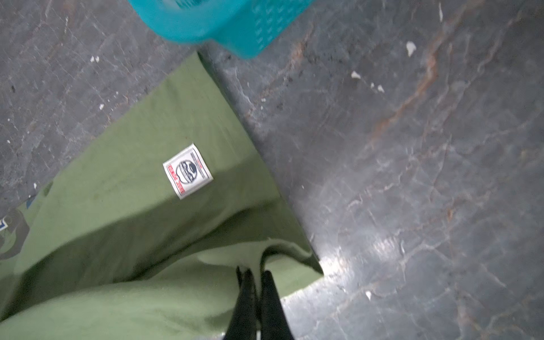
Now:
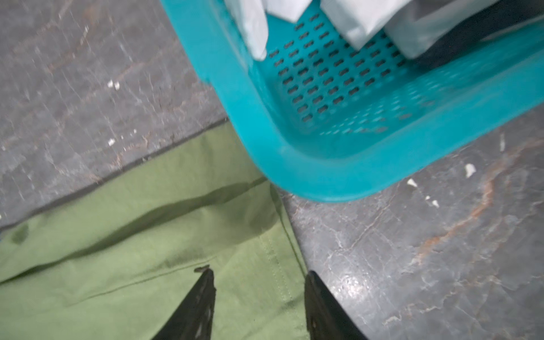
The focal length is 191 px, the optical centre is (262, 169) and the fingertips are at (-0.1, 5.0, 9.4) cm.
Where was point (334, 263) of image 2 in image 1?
[294, 164]
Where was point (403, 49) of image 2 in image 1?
out of view
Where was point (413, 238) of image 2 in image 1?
[363, 126]
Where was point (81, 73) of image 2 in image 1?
[70, 56]
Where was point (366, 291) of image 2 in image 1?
[327, 182]
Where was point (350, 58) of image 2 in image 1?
out of view
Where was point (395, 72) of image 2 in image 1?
out of view
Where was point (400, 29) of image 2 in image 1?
out of view
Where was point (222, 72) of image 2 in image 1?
out of view
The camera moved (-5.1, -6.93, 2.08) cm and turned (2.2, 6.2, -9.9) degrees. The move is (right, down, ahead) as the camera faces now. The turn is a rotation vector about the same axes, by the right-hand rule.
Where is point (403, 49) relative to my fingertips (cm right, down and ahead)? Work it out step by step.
In image 1: out of view, so can't triangulate
Estimated depth ≈ 15.2 cm
Right of the camera ≈ 11.3 cm
Down from the camera ≈ -9.0 cm
Offset = (right, down, depth) - fingertips = (11.3, -9.0, 15.2) - (-0.1, 5.0, 9.4) = (11.4, -14.0, 5.8) cm
Between the fingers? no
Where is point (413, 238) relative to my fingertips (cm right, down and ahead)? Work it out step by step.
In image 1: (363, 126)
Lens distortion: small, but non-square pixels can throw off triangulation
Estimated depth ≈ 16.0 cm
Right of the camera ≈ 12.7 cm
Down from the camera ≈ 5.4 cm
Offset = (right, down, depth) - fingertips = (12.7, 5.4, 16.0) - (-0.1, 5.0, 9.4) = (12.8, 0.4, 6.6) cm
Between the fingers? no
